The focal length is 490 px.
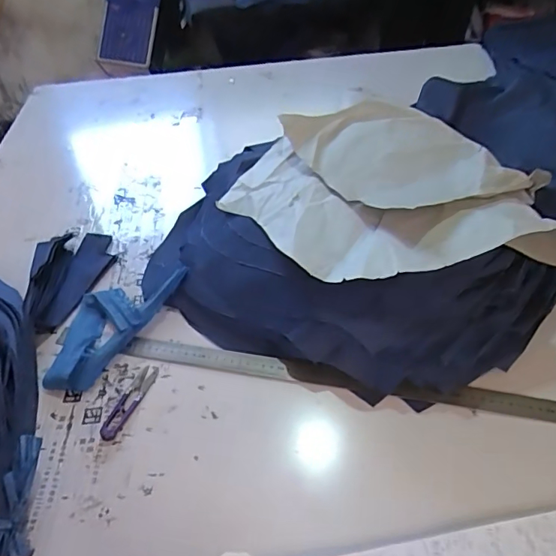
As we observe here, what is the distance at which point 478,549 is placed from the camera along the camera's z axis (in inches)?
16.42

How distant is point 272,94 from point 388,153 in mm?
645

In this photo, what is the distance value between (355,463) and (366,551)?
0.092 metres

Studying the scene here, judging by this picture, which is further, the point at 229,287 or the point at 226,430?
the point at 229,287

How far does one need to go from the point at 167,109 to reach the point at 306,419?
923 mm

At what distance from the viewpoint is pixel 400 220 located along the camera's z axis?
585 mm

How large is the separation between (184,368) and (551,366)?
1.427 ft

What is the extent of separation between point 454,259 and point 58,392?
0.471 meters

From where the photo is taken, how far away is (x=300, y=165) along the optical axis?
743 millimetres

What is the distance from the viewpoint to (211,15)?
2199 mm

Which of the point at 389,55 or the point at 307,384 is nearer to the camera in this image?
the point at 307,384

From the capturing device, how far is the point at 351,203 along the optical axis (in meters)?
0.644

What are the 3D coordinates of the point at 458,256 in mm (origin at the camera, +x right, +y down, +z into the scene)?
(182, -21, 500)

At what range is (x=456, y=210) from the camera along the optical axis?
57.7 cm

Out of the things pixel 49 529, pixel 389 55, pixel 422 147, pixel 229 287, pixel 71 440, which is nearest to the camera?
pixel 49 529

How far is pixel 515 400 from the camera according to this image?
538 mm

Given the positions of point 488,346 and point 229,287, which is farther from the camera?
point 229,287

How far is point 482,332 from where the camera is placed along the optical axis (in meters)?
0.535

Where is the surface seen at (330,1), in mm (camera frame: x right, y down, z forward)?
(217, -1145, 2110)

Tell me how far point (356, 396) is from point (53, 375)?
35.9cm

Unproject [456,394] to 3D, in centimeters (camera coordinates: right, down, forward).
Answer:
(19.9, 13.0, 54.2)

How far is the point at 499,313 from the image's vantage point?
540 millimetres

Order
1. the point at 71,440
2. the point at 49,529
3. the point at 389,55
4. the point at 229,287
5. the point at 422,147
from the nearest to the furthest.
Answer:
the point at 49,529 < the point at 71,440 < the point at 229,287 < the point at 422,147 < the point at 389,55
